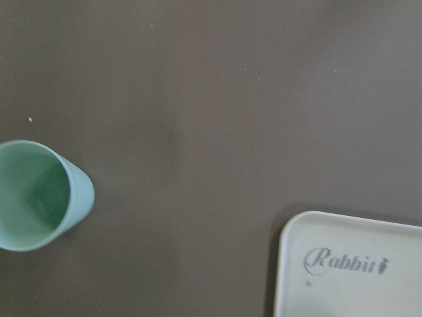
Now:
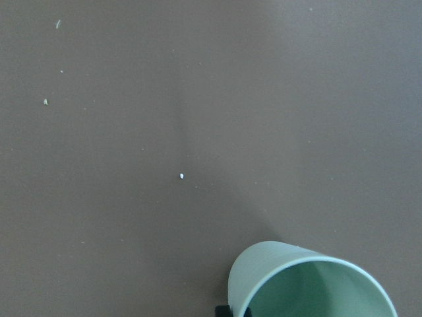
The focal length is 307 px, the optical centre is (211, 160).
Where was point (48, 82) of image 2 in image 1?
out of view
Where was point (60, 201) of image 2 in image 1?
out of view
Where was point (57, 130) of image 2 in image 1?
out of view
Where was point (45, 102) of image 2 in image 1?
out of view
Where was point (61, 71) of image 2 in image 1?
out of view
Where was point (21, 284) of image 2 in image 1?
out of view
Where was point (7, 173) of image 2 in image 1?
out of view
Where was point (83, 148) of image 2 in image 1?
out of view
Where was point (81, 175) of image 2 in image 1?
out of view
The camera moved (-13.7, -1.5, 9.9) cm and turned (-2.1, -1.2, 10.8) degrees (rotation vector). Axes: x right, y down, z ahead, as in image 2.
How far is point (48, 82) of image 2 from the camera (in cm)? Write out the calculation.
In image 1: out of view, so can't triangulate
Estimated depth: about 22.4 cm
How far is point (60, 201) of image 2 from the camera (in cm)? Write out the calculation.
In image 1: out of view, so can't triangulate
Estimated depth: about 21.7 cm
